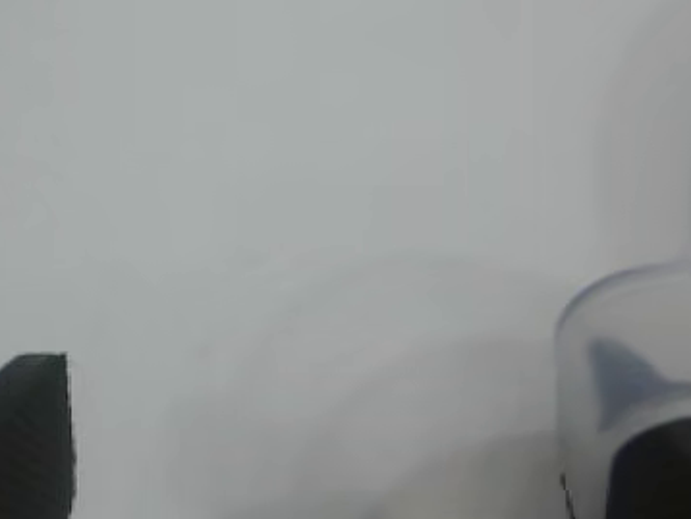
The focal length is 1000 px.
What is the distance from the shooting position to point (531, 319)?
8.20 inches

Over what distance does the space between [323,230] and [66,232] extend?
0.216 feet

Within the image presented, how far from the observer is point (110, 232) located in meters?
0.245

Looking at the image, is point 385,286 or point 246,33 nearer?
point 385,286

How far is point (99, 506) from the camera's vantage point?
0.198 meters

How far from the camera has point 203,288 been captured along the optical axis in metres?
0.229

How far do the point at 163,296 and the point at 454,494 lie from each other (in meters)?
0.082

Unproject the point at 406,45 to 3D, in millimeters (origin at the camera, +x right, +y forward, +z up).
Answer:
(17, 272, 59)

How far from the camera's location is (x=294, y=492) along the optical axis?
19.3 cm

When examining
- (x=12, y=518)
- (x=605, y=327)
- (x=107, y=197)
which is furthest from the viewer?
(x=107, y=197)

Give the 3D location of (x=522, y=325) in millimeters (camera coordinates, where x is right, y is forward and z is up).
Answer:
(36, 208, -13)

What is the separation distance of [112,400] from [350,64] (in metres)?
0.113

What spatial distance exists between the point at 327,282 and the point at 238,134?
0.058 meters

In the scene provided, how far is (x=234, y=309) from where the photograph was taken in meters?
0.223

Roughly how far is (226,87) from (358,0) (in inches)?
1.92

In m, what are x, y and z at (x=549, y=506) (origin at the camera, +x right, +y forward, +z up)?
(0.036, 0.183, -0.044)

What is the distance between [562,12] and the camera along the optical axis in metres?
0.268

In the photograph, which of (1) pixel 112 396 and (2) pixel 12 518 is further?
(1) pixel 112 396

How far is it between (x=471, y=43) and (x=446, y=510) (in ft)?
0.437

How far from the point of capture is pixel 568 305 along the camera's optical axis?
0.209 meters

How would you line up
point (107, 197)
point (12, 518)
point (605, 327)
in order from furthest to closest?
point (107, 197) → point (605, 327) → point (12, 518)

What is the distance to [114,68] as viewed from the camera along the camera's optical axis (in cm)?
28.8
